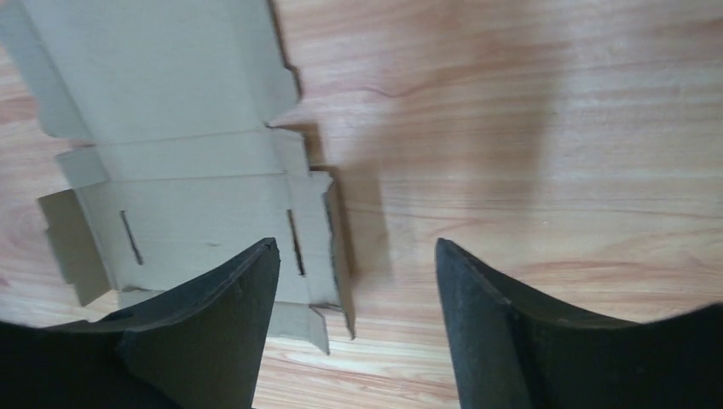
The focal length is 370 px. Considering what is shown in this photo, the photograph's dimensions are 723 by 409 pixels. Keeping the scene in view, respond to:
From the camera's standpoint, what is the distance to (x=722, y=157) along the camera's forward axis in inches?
5.10

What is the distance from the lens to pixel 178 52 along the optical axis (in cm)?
17.8

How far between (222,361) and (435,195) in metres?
0.116

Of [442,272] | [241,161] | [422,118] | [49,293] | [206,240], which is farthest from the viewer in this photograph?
[49,293]

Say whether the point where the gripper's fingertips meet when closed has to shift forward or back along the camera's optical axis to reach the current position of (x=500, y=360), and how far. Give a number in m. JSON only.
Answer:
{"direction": "back", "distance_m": 0.071}

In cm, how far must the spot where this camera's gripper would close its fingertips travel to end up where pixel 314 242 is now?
6.0

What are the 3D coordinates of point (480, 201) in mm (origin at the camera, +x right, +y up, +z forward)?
(55, 0, 165)

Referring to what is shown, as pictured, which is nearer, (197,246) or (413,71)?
(413,71)

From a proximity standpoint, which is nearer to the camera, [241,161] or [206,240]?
[241,161]

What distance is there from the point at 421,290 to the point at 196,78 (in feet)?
0.525

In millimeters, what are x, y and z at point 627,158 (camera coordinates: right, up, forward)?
(103, 17, 139)

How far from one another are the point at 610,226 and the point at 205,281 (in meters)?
0.157

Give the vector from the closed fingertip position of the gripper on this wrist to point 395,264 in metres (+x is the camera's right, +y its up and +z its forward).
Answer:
(0.026, -0.015, 0.047)

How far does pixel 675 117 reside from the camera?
128mm

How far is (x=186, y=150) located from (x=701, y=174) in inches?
9.24

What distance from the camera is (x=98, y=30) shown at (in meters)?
0.186

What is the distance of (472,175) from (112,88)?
19.8 cm

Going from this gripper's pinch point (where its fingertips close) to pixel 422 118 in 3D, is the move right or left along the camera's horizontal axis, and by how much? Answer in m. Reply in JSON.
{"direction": "right", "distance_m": 0.034}

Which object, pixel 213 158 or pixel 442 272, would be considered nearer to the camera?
pixel 442 272

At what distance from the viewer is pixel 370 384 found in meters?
0.248

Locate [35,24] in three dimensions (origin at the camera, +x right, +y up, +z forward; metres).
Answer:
(-0.175, 0.097, 0.197)

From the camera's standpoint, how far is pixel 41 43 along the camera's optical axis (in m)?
0.201

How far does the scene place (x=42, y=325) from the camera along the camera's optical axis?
366 mm

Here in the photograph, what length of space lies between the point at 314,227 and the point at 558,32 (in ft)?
0.460

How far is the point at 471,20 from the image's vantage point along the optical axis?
0.135 m

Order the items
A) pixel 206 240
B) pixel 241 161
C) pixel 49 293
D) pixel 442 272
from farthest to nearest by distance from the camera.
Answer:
pixel 49 293, pixel 206 240, pixel 241 161, pixel 442 272

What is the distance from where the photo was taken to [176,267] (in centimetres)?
25.5
